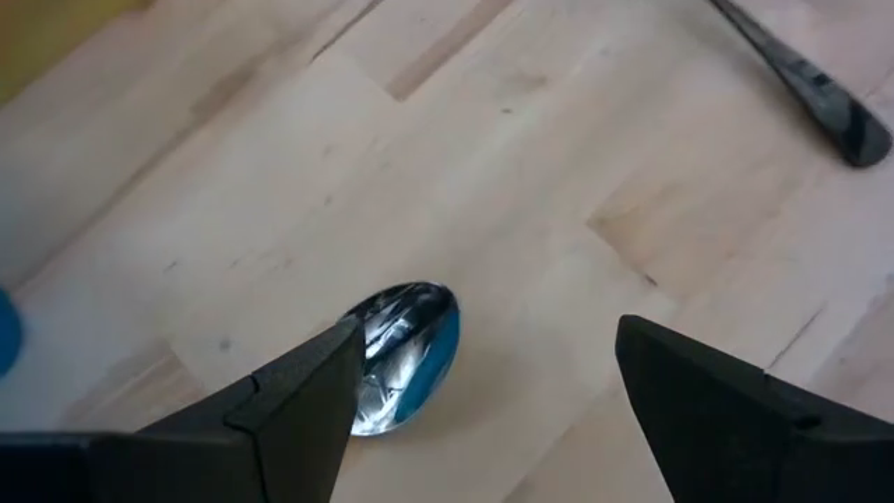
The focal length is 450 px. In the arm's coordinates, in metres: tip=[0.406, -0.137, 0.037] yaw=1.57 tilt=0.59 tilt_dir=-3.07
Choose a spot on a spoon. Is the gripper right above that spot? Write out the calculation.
Spoon: at (408, 315)
Going straight down, the gripper lands at: (487, 345)
Gap right in the image: about -0.024 m
Gap up in the image: about 0.008 m
Image right, in the arm's axes = (cos(yaw), sin(yaw)) = (cos(1.57), sin(1.57)) = (0.001, 1.000)
Image up, in the arm's axes = (-sin(yaw), cos(yaw)) = (-1.000, 0.001)
Move = gap right * image right + gap up * image up = -0.024 * (0.001, 1.000) + 0.008 * (-1.000, 0.001) = (-0.008, -0.024) m
Target = tip + move = (0.406, -0.137) + (-0.008, -0.024) = (0.398, -0.161) m
Distance to move = sqrt((-0.008)^2 + (-0.024)^2) = 0.025 m
Lined up (within 0.02 m)? 0.025 >= 0.02, so no
